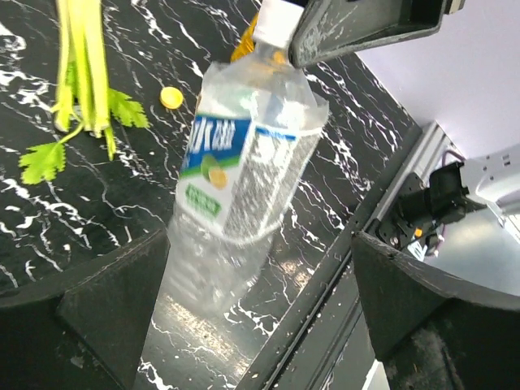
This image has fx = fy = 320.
Which direction, right or left as seen in the image, should the bottle near (261, 118) be nudged to get it closer to the yellow cap near (172, 97)?
A: right
B: left
Answer:
B
Name the side of the yellow cap near (172, 97) where the bottle near (261, 118) is, right or left.
A: right
B: left
Answer:
A
Suppose someone insists the bottle near (261, 118) is not closer to the camera than the yellow cap near (172, 97). Are they wrong or right?
A: wrong
B: right
Answer:
A
